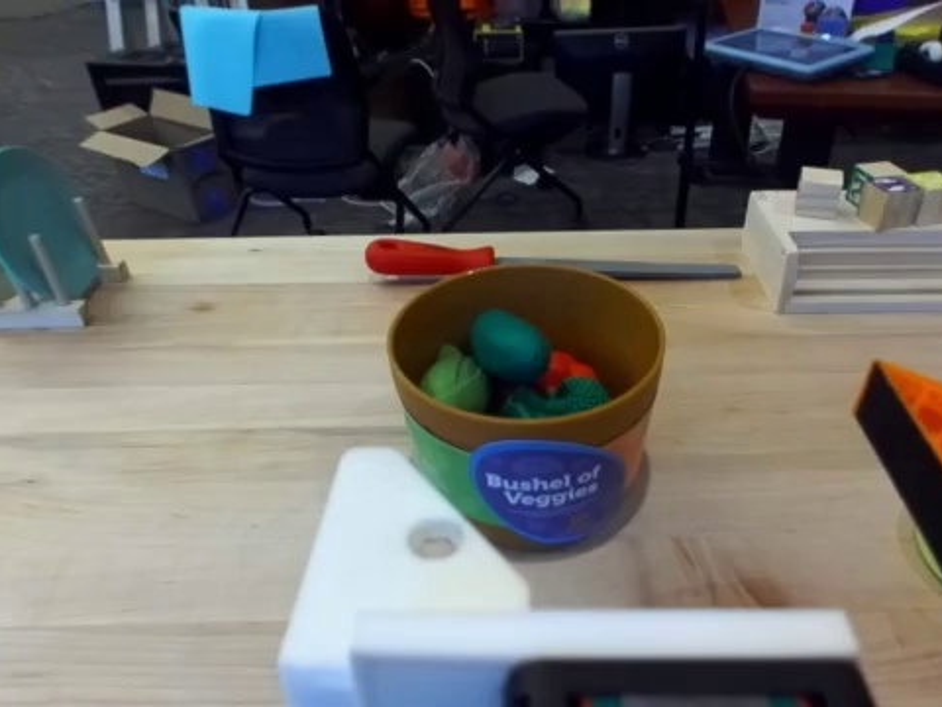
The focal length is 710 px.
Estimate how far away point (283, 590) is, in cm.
34.9
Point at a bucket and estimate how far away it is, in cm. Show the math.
Pixel: (536, 478)
Edge pixels: (405, 407), (650, 407)
Apparent size = 650 − 405 = 245 px
True size ≈ 11.2 cm
Distance from the camera = focal length × true size ÷ apparent size = 710 × 11.2 ÷ 245 = 32.5 cm
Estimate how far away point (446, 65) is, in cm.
216.0
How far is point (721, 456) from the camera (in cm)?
42.0
